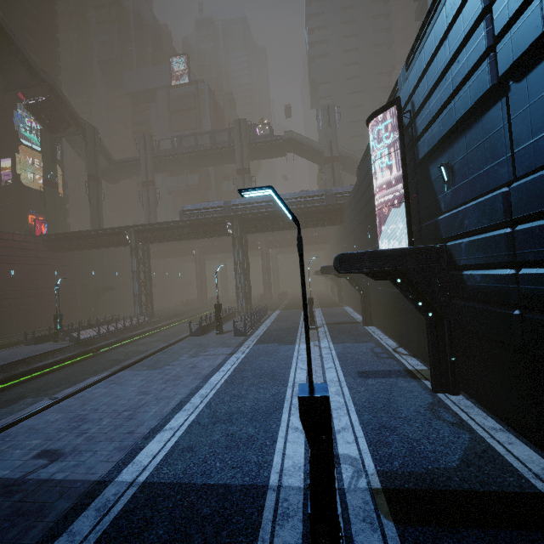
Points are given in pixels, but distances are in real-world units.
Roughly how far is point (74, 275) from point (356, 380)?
1769 inches

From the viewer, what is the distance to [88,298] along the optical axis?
43.0 meters

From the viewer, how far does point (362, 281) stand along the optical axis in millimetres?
20906

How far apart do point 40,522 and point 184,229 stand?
3085 centimetres

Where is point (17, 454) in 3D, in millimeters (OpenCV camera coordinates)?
(-6917, 4954, 7391)

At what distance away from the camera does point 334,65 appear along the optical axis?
56438mm

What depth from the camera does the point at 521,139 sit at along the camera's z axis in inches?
231

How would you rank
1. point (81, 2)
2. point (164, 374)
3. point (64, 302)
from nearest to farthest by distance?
point (164, 374)
point (64, 302)
point (81, 2)

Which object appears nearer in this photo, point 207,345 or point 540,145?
point 540,145

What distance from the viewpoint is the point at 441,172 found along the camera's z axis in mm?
9102

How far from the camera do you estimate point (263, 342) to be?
60.3 ft

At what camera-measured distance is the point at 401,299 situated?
45.3 feet

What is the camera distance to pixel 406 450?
20.8 ft

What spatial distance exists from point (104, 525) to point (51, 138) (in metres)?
55.6

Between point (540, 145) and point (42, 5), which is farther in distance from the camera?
point (42, 5)

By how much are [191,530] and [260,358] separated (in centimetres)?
1001

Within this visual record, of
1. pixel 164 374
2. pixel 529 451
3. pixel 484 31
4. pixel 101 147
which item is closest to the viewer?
pixel 529 451

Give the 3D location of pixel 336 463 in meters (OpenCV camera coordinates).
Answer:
(1.45, 4.32, 6.13)

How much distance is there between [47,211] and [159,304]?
1120 inches

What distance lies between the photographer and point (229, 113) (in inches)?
2928

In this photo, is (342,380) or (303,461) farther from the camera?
(342,380)

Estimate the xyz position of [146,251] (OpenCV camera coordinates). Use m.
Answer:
(-17.24, -2.86, 37.41)

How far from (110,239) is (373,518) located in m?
38.4
